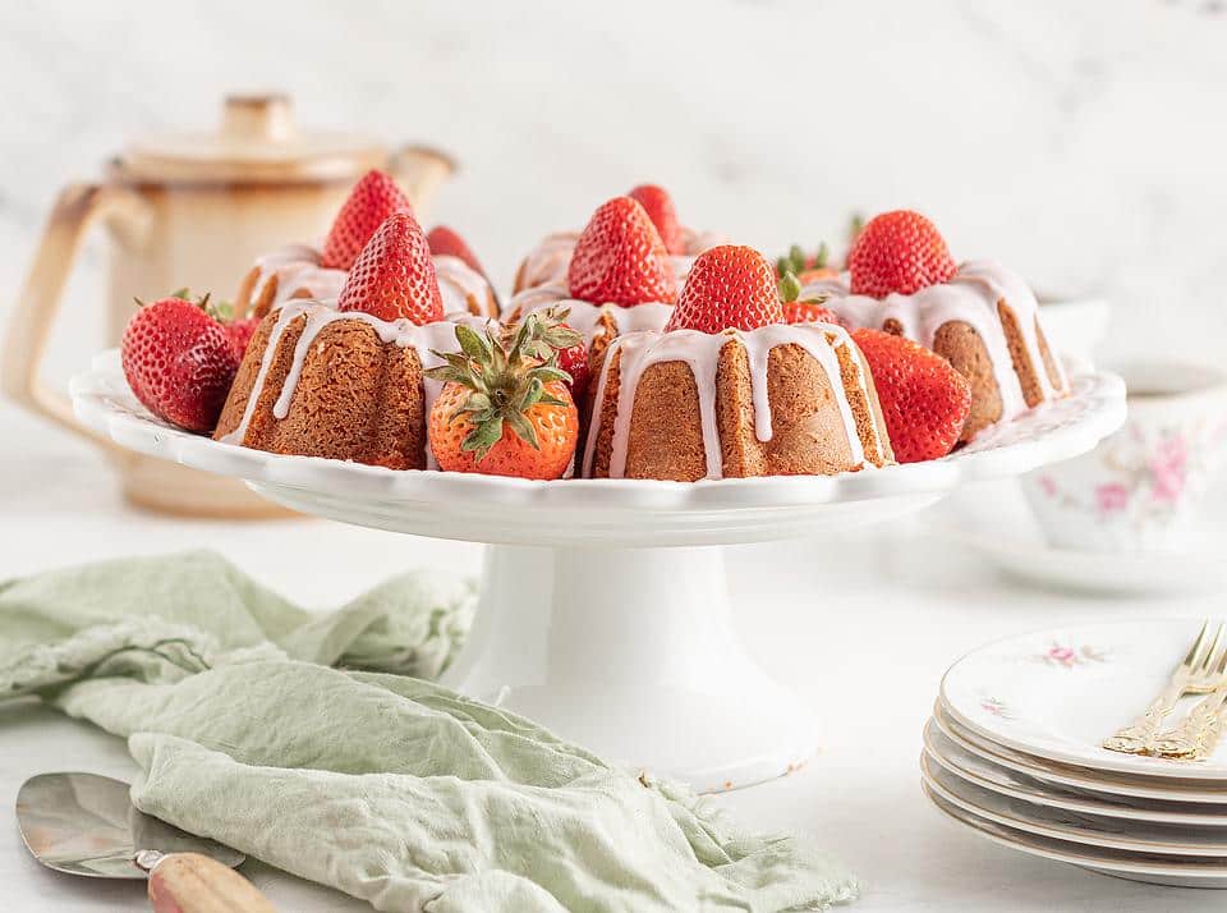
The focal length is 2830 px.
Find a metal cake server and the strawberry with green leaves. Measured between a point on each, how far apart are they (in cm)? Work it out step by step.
Metal cake server: at (127, 845), depth ~ 74.7 cm
Strawberry with green leaves: at (505, 403), depth ~ 75.6 cm
Gap across the image ~ 15.4 cm
Depth gap = 75.6 - 74.7 = 0.9 cm
Distance = sqrt(gap across the image**2 + depth gap**2) = sqrt(15.4**2 + 0.9**2) = 15.4 cm
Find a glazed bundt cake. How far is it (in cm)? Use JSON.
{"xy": [733, 389], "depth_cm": 78.0}
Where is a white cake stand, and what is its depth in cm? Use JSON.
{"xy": [616, 574], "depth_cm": 84.2}
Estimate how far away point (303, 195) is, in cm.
113.5
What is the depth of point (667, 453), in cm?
78.5
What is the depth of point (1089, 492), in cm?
102.4
